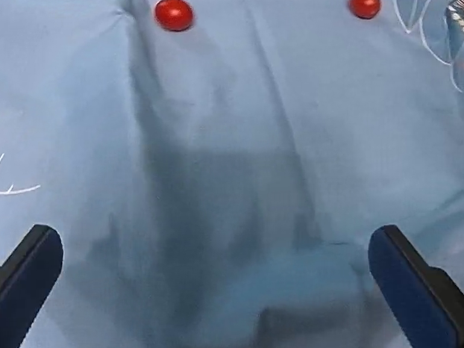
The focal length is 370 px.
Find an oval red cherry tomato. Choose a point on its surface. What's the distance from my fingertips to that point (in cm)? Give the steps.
Where the fingertips would meet: at (219, 219), depth ≈ 13.1 cm
Oval red cherry tomato: at (173, 14), depth ≈ 26.5 cm
Forward = object depth − fingertip depth = 26.5 − 13.1 = 13.4 cm
Right of the fingertips ≈ -3.4 cm
Down from the fingertips ≈ -11.6 cm
Distance = √(forward² + right² + down²) = √(13.4² + (-3.4)² + (-11.6)²) = 18.0 cm
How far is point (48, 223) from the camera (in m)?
0.177
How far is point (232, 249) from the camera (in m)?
0.177
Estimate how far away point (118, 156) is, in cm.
18.5
